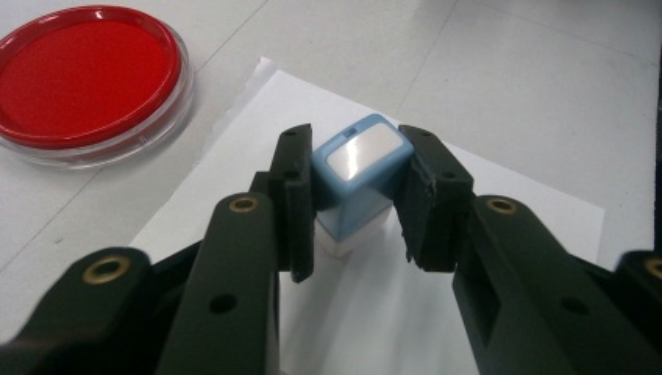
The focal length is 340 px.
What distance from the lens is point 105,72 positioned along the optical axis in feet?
0.45

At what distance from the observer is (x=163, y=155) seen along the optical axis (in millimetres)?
134

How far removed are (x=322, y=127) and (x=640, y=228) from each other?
0.13 m

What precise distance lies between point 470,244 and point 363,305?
2.01 inches

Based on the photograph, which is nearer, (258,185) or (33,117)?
(258,185)

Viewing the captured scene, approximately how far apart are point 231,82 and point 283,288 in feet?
0.32

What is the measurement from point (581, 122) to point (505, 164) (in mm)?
49

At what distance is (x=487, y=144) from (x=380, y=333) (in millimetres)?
91

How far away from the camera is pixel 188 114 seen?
0.475 ft

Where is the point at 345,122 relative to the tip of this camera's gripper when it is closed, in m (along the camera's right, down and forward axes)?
(0.002, -0.023, 0.039)

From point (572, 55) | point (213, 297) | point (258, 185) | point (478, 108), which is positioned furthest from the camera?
point (572, 55)

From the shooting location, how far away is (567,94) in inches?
6.36

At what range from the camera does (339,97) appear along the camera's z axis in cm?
15.3

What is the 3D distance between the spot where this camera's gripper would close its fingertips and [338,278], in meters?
0.04

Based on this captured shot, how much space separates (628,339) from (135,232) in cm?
13.2

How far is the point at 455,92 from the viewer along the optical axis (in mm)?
158

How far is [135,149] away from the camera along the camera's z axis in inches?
5.20

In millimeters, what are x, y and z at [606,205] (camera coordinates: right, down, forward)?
(110, 7, 134)

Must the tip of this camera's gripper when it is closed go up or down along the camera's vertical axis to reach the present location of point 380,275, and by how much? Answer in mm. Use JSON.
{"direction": "down", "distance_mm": 35}

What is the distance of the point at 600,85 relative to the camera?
0.543ft

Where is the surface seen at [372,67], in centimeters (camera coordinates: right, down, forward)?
(2.0, -5.8, 16.3)

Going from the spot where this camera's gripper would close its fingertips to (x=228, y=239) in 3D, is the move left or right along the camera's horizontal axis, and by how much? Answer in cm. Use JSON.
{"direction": "left", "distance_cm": 2.3}

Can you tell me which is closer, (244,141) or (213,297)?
(213,297)

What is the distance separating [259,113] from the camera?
0.15 metres

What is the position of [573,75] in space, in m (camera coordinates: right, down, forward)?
(0.121, -0.056, 0.168)

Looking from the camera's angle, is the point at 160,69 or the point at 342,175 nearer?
the point at 342,175

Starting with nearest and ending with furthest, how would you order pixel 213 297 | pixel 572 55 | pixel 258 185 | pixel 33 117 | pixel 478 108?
pixel 213 297 < pixel 258 185 < pixel 33 117 < pixel 478 108 < pixel 572 55
